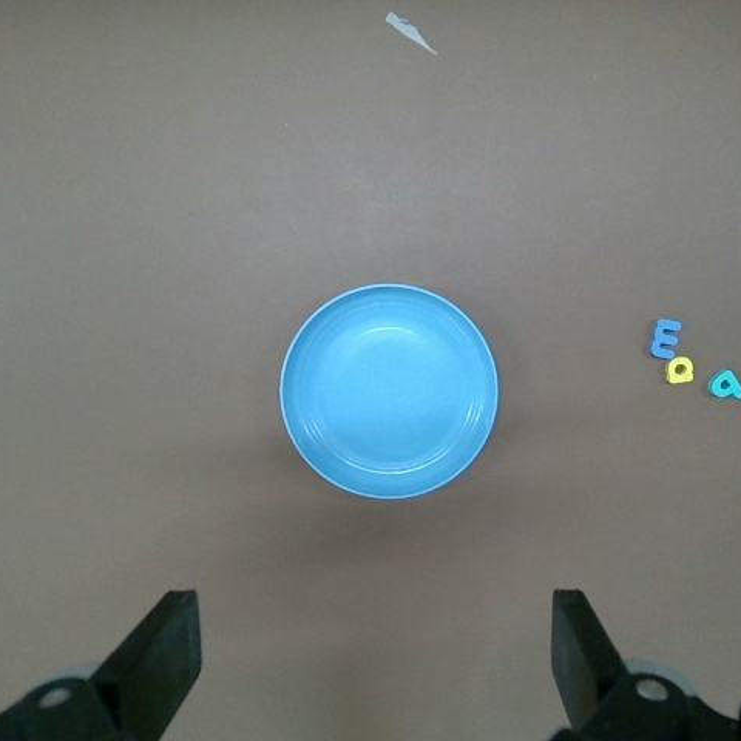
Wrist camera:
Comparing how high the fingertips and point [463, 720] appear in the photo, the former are higher.
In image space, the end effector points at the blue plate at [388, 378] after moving up.
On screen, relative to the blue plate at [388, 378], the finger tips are lower.
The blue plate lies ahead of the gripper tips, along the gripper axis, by 399 mm.
